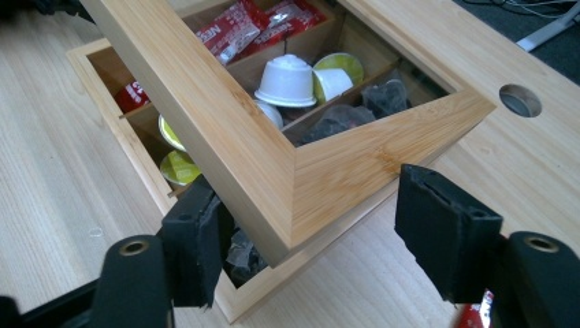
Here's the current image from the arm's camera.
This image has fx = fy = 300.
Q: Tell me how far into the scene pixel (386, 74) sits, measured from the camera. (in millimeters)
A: Around 242 millimeters.
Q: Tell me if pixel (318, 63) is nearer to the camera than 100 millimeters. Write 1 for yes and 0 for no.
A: 0
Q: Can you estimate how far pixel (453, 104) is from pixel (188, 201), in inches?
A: Around 7.7 inches.
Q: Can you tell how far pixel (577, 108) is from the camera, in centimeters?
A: Around 34.5 centimeters.
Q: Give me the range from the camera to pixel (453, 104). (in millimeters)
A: Around 206 millimeters.
